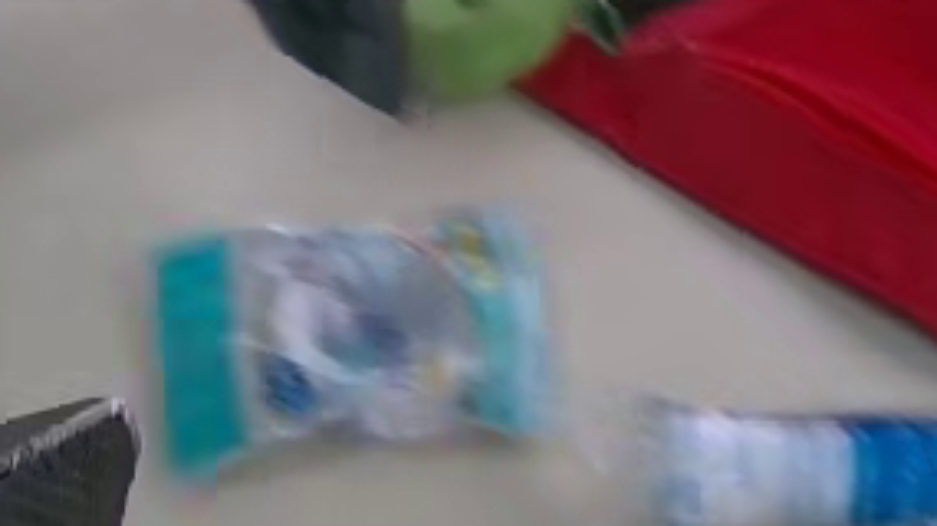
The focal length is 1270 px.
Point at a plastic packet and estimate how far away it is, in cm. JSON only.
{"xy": [386, 336], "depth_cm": 31.6}
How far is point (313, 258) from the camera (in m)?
0.328
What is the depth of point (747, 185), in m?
0.358
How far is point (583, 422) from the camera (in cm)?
30.1
